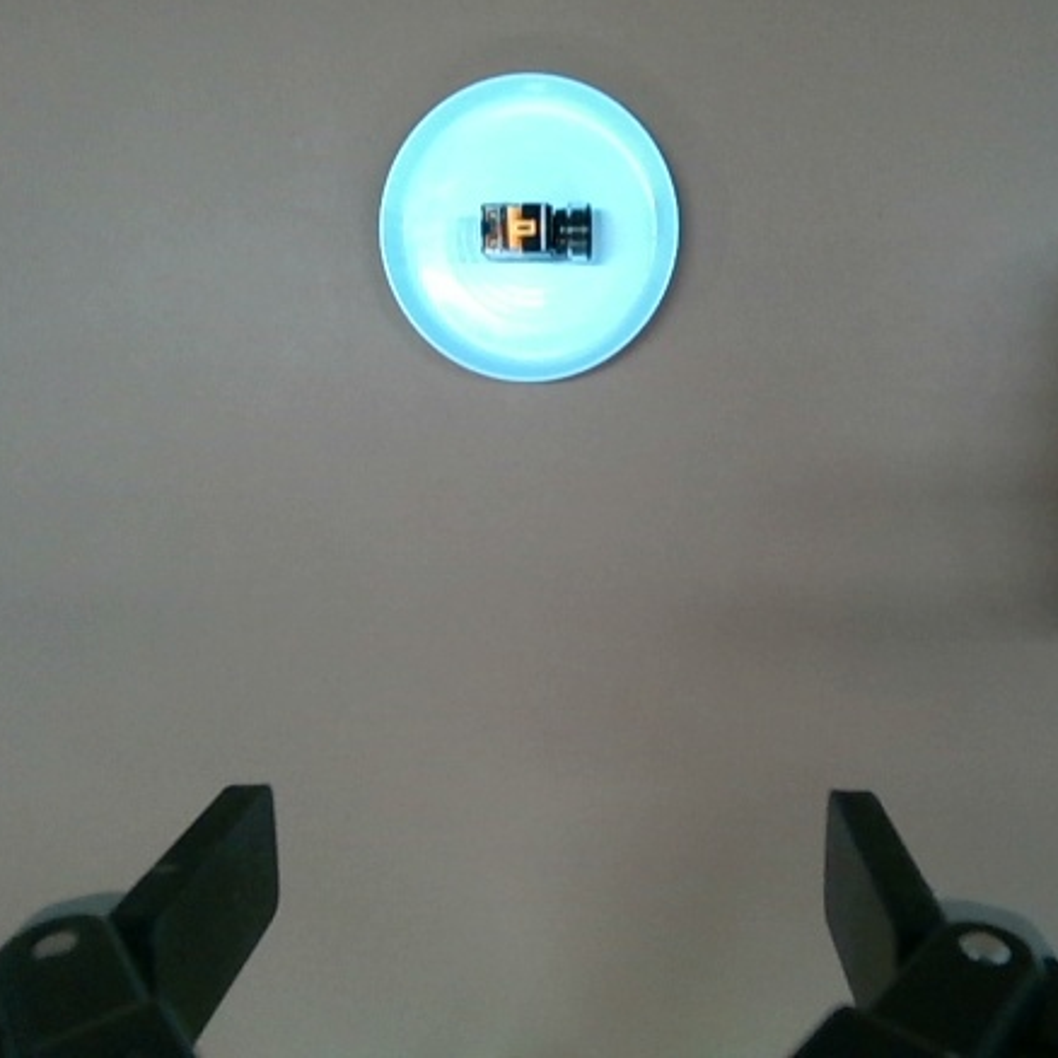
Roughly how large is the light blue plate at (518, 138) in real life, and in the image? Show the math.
Physical size ≈ 18.5 cm
Edges: (529, 76), (529, 380)
Size in pixels = 380 − 76 = 304 px
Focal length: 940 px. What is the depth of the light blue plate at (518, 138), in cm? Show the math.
Distance from the camera = focal length × physical size ÷ size in pixels = 940 × 18.5 ÷ 304 = 57.2 cm
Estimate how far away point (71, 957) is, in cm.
10.3
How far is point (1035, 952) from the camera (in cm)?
10.4
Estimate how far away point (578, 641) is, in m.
0.62
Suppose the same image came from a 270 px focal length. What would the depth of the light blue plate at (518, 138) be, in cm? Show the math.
Distance from the camera = focal length × physical size ÷ size in pixels = 270 × 18.5 ÷ 304 = 16.4 cm
